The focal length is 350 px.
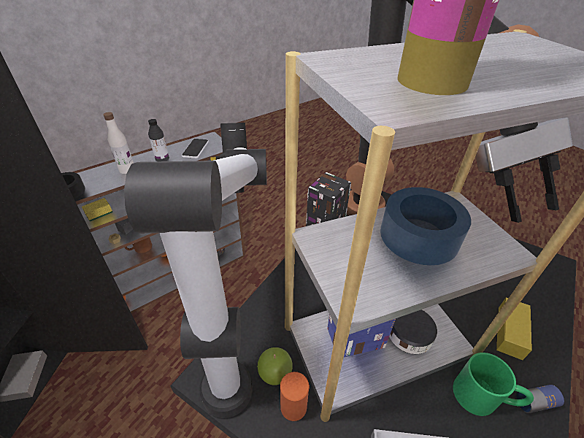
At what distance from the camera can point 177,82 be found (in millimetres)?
2670

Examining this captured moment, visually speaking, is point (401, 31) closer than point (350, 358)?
No

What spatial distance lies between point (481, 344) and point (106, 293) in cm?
119.5

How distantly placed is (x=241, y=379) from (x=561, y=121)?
709 millimetres

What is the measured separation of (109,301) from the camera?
1.30 metres

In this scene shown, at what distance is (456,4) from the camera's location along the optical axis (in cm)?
24.6

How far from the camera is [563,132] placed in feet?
2.04

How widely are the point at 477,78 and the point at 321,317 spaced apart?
20.13 inches

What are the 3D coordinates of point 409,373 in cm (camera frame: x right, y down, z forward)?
(20.5, 27.0, 61.8)

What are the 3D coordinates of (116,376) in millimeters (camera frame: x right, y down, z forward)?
(-726, 651, 1462)

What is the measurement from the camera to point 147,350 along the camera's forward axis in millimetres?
1550

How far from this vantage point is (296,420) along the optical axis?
0.57m

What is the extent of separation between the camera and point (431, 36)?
0.26 metres

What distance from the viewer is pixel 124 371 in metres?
1.48

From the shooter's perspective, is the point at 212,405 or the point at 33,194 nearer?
the point at 212,405

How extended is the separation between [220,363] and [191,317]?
115 mm

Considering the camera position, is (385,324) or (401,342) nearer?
(385,324)
